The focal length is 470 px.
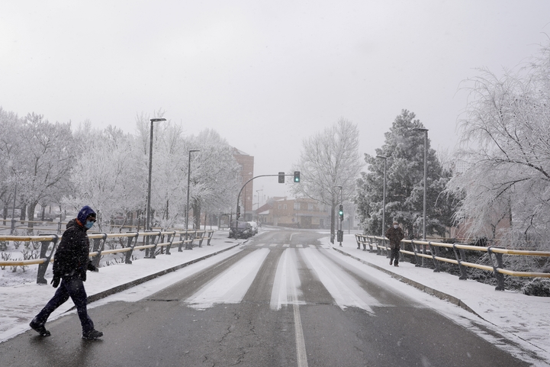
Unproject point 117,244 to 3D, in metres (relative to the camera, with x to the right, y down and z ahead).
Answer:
(-11.22, 4.35, 33.69)

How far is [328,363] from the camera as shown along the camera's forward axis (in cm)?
540

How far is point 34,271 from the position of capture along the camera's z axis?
61.6ft

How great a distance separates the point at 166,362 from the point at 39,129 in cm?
4537

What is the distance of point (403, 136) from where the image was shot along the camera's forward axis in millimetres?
36272

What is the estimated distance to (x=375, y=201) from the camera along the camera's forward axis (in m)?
36.6

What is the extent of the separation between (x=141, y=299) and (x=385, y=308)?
4.77 metres

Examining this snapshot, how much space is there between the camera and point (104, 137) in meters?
47.8

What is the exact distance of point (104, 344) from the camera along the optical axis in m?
5.97

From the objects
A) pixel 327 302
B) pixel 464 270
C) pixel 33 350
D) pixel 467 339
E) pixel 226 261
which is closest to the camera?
pixel 33 350

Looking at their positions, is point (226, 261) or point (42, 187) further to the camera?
point (42, 187)

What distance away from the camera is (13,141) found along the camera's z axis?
43496 mm

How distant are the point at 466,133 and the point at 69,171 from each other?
37.9 metres

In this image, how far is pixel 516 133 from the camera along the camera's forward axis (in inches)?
485

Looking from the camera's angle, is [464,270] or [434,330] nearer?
[434,330]

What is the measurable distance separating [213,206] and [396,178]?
21.1 m

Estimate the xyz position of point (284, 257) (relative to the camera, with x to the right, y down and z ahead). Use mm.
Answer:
(437, 3619, 23310)

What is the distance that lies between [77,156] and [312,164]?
2356 cm

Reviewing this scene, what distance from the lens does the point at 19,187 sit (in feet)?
136

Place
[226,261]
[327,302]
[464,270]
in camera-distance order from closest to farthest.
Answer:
[327,302] → [464,270] → [226,261]

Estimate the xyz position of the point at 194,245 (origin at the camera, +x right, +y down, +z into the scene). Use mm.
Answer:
(-5225, 3977, 30543)

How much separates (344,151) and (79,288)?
44654mm
